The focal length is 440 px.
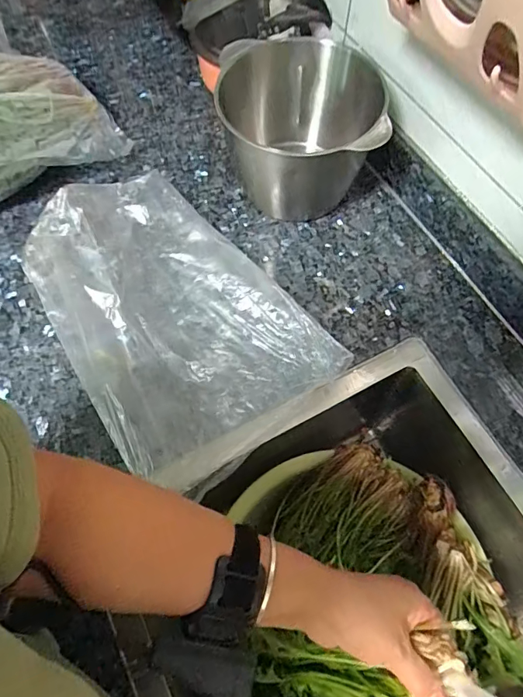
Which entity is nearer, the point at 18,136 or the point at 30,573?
the point at 30,573

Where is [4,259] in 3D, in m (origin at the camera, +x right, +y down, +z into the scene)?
(-0.325, -0.112, 0.557)

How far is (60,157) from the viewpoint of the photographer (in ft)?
1.818

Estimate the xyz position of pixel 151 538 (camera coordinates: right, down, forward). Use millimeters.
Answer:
(-71, 123, 285)

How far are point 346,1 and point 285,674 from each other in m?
0.741

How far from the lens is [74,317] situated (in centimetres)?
50.7

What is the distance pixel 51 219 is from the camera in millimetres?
504

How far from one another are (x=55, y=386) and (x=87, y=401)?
42 millimetres

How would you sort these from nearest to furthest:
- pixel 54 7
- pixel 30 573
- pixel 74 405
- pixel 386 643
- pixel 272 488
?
pixel 30 573 < pixel 386 643 < pixel 74 405 < pixel 272 488 < pixel 54 7

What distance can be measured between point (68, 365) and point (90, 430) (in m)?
0.081

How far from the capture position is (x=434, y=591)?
0.444 meters

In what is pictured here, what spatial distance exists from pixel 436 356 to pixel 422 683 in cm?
30.6

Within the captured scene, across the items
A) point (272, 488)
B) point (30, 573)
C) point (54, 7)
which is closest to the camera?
point (30, 573)

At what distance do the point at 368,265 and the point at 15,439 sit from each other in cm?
42.7

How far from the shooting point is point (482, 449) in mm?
485

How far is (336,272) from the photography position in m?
0.540

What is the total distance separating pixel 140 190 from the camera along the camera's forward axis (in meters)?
0.550

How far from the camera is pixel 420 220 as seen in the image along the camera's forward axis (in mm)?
567

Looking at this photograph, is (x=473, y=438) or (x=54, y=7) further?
(x=54, y=7)

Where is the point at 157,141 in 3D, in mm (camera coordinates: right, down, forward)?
(-148, -295, 630)

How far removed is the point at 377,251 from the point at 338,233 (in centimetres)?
5.5

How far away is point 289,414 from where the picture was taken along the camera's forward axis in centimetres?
46.8

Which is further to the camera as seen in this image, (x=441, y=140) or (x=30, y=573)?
(x=441, y=140)
